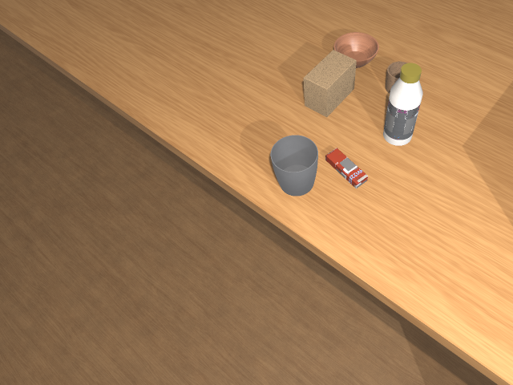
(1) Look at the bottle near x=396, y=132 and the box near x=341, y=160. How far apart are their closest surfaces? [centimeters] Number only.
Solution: 8
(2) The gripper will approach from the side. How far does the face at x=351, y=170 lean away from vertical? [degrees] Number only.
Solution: 90
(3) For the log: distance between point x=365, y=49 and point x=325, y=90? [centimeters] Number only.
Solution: 20
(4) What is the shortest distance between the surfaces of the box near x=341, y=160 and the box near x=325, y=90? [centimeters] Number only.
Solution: 8
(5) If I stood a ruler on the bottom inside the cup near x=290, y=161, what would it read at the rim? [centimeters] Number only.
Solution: 7
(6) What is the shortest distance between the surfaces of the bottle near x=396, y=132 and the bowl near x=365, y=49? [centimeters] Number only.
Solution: 14
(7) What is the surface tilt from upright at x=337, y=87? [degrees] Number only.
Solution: 0
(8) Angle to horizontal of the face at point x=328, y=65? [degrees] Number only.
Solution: 0
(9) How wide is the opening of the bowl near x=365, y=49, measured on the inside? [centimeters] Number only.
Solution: 8
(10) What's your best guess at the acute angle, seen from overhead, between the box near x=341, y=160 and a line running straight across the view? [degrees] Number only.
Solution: 55
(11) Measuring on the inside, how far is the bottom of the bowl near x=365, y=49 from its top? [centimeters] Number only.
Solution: 3
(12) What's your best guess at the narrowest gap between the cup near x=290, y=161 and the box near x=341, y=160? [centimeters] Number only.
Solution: 3
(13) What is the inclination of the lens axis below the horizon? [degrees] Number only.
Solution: 56
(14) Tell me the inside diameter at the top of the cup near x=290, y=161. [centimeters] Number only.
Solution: 7
